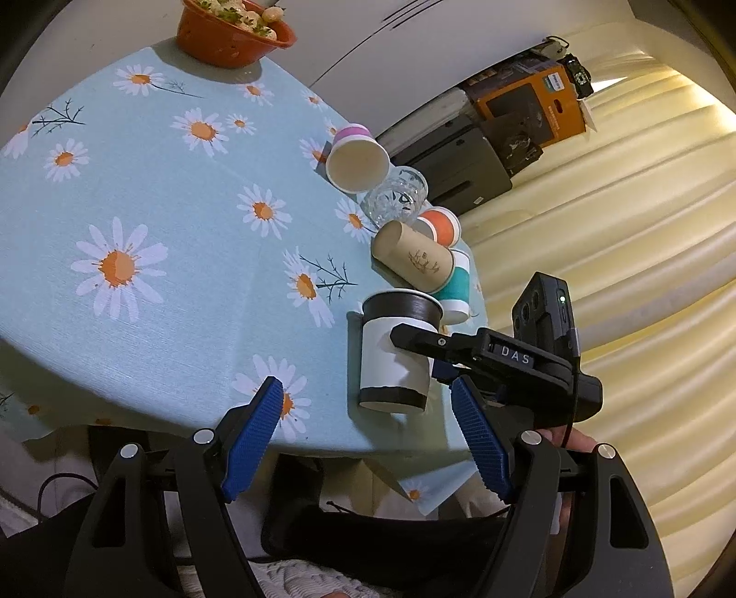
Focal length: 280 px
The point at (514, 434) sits 7 cm from the camera.
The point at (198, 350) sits 14 cm from the camera.
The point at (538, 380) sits 16 cm from the camera.
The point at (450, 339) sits 19 cm from the camera.
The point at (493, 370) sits 18 cm from the camera.
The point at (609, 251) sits 79 cm from the camera.
